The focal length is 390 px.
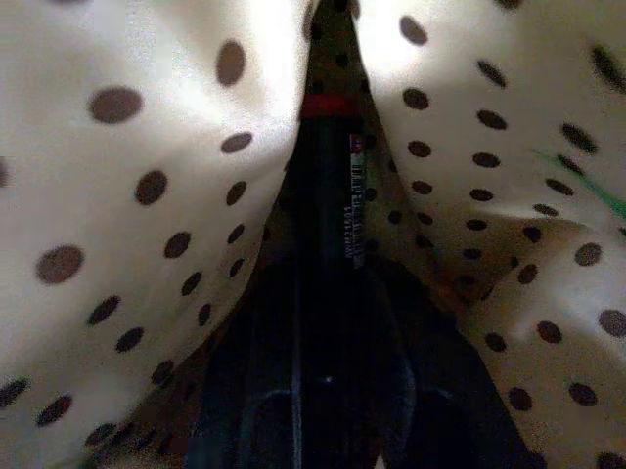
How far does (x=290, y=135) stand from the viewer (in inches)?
2.65

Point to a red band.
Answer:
(330, 106)

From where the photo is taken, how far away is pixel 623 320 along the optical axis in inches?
2.56

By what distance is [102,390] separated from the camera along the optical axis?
0.204 ft

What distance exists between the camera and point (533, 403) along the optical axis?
63mm

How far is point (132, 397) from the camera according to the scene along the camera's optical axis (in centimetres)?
6.9

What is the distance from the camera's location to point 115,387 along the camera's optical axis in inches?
2.53

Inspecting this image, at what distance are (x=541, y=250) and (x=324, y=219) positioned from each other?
0.04m

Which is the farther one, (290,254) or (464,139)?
(290,254)

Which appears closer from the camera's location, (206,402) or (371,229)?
(206,402)

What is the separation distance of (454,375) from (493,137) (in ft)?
0.13

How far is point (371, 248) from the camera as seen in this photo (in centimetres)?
9.8

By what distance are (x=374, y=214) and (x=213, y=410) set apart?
0.06m

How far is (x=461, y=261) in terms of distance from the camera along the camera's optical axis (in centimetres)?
8.9

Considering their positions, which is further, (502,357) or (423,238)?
(423,238)

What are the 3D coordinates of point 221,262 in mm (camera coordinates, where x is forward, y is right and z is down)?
(70, -16, 5)

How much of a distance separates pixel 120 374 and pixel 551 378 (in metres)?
0.07

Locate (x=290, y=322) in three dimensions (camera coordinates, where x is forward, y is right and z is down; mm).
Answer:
(68, -3, 16)
